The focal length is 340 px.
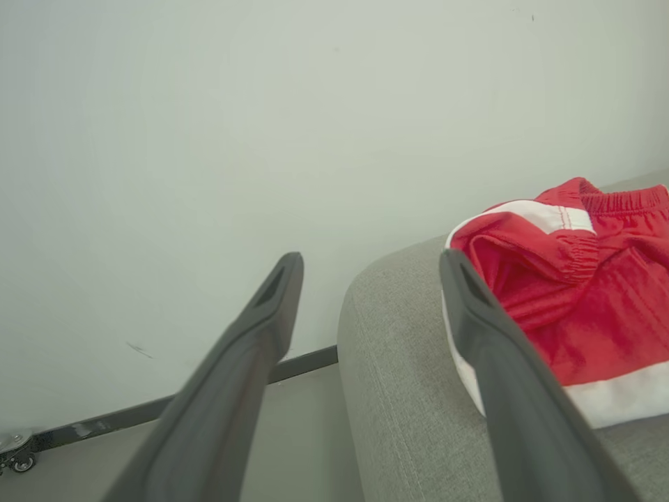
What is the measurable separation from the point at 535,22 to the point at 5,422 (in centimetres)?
138.7

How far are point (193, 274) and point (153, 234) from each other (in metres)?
0.105

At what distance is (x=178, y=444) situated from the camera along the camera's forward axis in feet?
0.193

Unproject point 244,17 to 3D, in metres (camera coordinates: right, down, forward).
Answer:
(-0.138, -0.361, 0.565)

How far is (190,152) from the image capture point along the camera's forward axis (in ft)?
2.069

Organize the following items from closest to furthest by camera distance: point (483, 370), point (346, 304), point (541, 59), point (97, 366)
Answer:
point (483, 370) → point (346, 304) → point (541, 59) → point (97, 366)

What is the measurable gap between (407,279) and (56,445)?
0.971 m

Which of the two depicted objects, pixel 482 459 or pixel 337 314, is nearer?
pixel 482 459

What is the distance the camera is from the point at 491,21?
0.606 metres

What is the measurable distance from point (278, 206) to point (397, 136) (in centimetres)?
26.6

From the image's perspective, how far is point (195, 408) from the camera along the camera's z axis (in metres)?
0.064

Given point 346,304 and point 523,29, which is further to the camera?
point 523,29

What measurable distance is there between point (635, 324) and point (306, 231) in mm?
588

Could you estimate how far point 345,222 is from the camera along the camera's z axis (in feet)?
2.374

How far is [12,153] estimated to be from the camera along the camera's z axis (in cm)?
59.5

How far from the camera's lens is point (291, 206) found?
0.693 metres

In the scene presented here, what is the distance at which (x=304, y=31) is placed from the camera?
1.912 ft

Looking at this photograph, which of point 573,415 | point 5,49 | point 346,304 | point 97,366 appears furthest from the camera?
point 97,366

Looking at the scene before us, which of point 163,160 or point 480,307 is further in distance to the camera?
point 163,160

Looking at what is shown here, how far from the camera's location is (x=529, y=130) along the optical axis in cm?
69.1

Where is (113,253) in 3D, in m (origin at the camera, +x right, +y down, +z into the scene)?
(-0.422, 0.006, 0.683)

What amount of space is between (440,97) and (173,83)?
45.8cm

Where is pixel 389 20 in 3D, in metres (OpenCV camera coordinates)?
(0.091, -0.379, 0.590)
